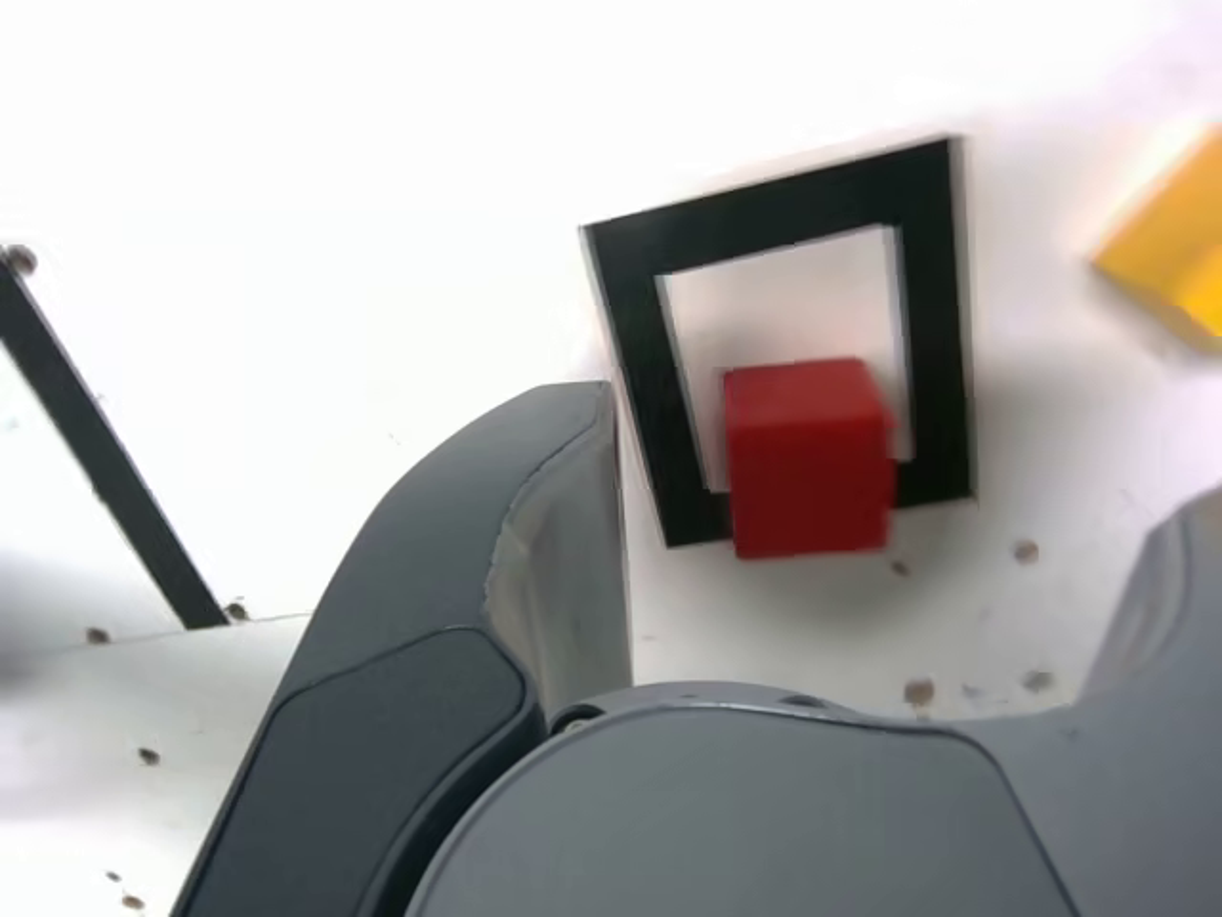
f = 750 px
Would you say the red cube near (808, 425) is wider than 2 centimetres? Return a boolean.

true

